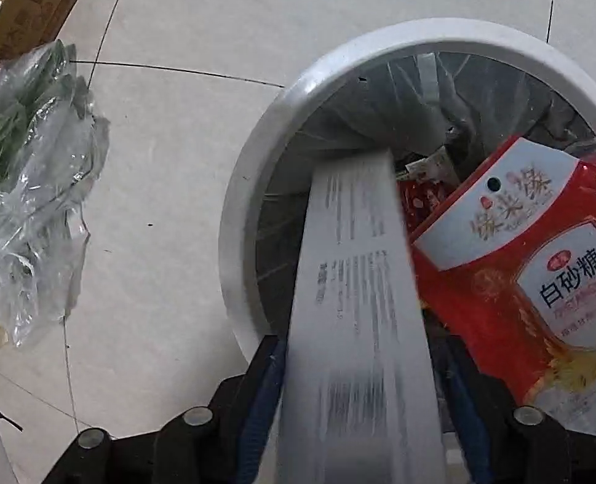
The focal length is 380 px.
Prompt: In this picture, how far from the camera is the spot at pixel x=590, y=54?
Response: 0.351 m

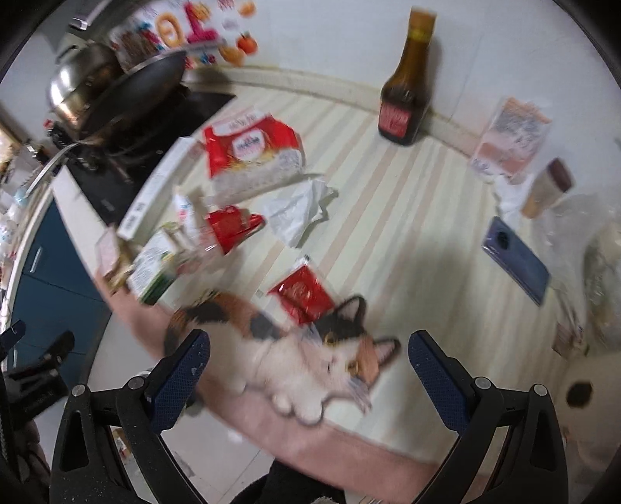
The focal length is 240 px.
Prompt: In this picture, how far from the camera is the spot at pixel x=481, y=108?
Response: 0.248 m

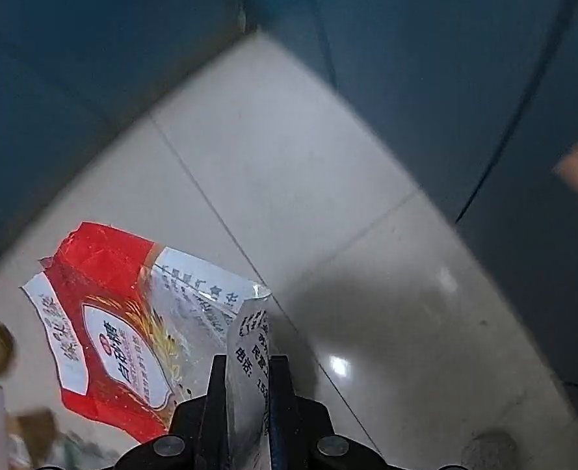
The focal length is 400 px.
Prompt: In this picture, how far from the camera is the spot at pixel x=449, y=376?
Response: 0.661 m

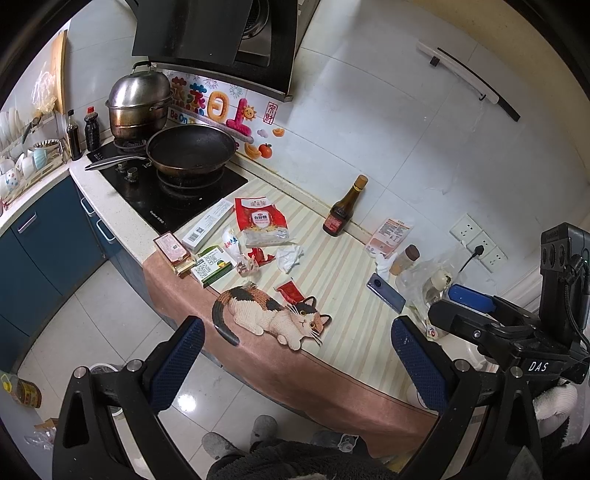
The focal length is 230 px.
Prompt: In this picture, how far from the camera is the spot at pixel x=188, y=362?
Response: 0.091 m

